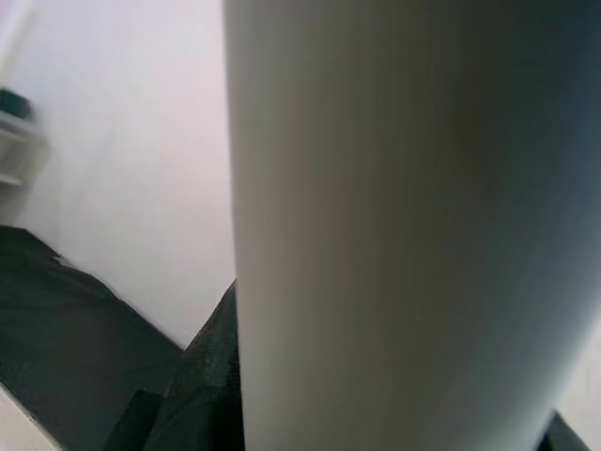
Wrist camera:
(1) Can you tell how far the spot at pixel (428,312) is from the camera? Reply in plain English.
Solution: The spot at pixel (428,312) is at a depth of 2.4 inches.
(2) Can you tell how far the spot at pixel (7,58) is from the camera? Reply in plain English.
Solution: The spot at pixel (7,58) is at a depth of 34.4 inches.
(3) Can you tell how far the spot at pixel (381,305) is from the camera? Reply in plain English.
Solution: The spot at pixel (381,305) is at a depth of 2.4 inches.
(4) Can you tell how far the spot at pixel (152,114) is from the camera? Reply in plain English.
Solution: The spot at pixel (152,114) is at a depth of 31.2 inches.
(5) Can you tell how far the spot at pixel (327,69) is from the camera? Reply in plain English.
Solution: The spot at pixel (327,69) is at a depth of 3.3 inches.
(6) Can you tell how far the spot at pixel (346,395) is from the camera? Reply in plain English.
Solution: The spot at pixel (346,395) is at a depth of 2.4 inches.
